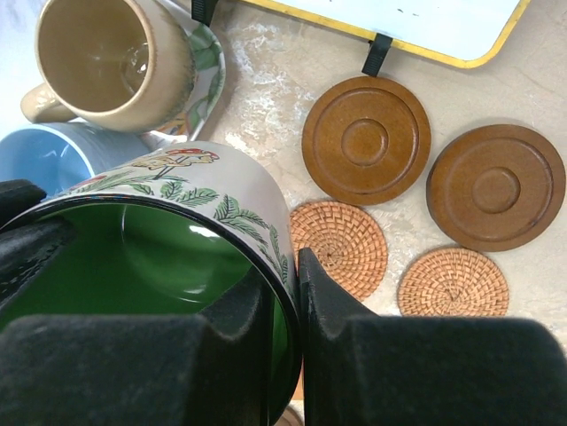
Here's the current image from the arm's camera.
<question>I'd like the distance from the camera to the spot at pixel (49,105).</question>
<answer>25.2 cm</answer>
<question>What's the camera depth reading for the spot at pixel (278,295)?</question>
<answer>9.9 cm</answer>
<question>Depth of the spot at pixel (383,41) from the viewer?</question>
<answer>25.7 cm</answer>
<question>Find the distance between the spot at pixel (278,295) and the spot at pixel (376,210).</question>
<answer>23.7 cm</answer>
<question>Range to the spot at pixel (521,140)?</question>
<answer>28.5 cm</answer>
